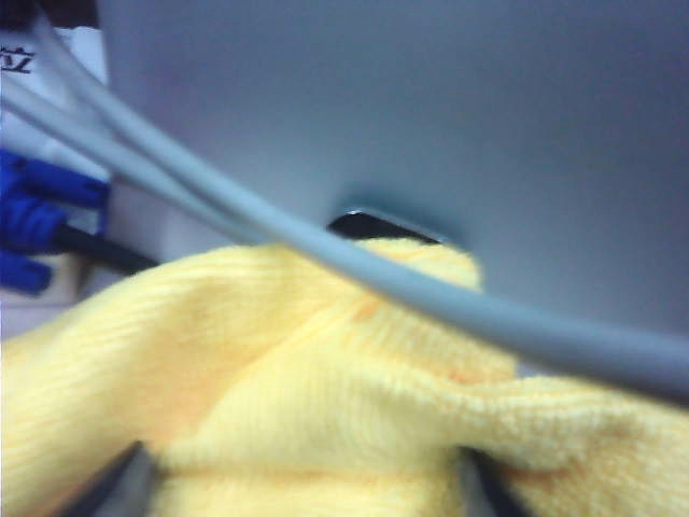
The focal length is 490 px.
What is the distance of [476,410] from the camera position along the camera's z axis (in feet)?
0.282

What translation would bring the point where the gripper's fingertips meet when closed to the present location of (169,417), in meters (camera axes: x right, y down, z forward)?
(-0.027, -0.005, 0.001)

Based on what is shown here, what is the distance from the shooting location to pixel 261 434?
0.091 m

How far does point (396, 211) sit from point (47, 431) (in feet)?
0.300

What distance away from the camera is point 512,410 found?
0.279ft

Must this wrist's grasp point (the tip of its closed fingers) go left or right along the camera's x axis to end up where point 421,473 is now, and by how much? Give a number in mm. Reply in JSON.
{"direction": "right", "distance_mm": 22}

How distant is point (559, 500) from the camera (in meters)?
0.086

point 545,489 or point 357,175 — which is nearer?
point 545,489

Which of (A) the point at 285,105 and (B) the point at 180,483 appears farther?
(A) the point at 285,105

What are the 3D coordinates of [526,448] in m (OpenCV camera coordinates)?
(0.030, 0.033, 0.084)

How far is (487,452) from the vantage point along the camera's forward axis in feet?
0.289

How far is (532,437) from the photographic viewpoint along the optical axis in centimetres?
8.4

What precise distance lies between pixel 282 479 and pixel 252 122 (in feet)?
0.274

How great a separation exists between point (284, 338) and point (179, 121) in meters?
0.064

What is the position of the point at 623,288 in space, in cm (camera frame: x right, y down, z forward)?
(7.4, 0.8, 13.2)

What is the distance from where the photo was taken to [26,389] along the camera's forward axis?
8.7cm

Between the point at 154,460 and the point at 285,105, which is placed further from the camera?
the point at 285,105

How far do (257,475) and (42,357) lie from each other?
0.045 metres

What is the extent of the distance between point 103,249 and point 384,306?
6.1cm

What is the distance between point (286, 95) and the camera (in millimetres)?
122

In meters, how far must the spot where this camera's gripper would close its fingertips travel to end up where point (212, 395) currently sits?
0.021

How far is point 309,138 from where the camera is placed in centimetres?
12.6

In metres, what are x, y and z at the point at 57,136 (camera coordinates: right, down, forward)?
(-0.064, -0.027, 0.108)

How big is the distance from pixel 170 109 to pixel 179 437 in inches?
3.07
